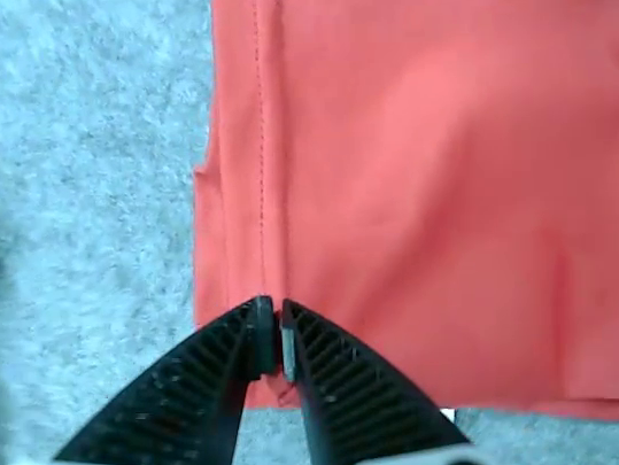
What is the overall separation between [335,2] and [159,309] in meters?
0.104

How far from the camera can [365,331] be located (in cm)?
15.3

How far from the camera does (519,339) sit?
15.2cm

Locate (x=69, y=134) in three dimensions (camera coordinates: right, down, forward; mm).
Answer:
(-73, -30, 157)

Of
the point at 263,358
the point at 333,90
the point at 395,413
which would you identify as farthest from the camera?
the point at 333,90

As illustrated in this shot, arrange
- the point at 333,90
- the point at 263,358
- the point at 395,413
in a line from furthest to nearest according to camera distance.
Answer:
the point at 333,90 > the point at 263,358 > the point at 395,413

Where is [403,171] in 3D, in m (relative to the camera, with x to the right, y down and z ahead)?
(0.026, -0.017, 0.145)

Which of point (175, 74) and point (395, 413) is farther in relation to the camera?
point (175, 74)

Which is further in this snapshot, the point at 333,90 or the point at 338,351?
the point at 333,90

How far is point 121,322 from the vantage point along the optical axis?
0.162 m

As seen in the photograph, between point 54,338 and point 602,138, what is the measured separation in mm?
172

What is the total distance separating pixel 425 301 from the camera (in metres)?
0.152

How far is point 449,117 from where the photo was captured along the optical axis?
142mm

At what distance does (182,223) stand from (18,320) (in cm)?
6.1

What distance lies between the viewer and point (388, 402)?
0.094 m

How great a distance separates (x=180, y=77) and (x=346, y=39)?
0.050m

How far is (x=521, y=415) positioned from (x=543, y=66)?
100 millimetres

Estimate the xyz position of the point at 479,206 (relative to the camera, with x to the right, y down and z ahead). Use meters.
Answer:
(0.048, -0.007, 0.148)

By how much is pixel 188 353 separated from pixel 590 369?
0.379 ft

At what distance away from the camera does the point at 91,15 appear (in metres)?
0.154

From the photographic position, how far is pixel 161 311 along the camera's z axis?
16.2cm

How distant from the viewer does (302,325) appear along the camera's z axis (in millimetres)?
125
